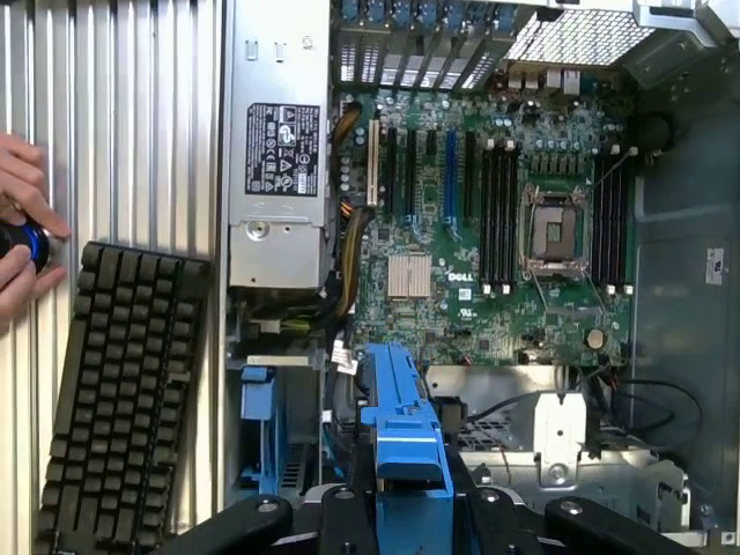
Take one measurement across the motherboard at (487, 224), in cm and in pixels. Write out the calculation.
Real span ≈ 28.9 cm
Edge pixels: (487, 93), (487, 364)
Span in pixels = 364 − 93 = 271 px
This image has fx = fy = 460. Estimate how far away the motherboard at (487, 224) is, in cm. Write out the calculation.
Distance from the camera = focal length × real span / span in pixels = 460 × 28.9 / 271 = 49.1 cm
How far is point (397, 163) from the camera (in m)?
0.473
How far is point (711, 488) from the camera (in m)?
0.388
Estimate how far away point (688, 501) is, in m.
0.362
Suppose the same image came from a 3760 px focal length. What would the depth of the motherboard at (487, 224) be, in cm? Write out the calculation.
Distance from the camera = focal length × real span / span in pixels = 3760 × 28.9 / 271 = 401.0 cm
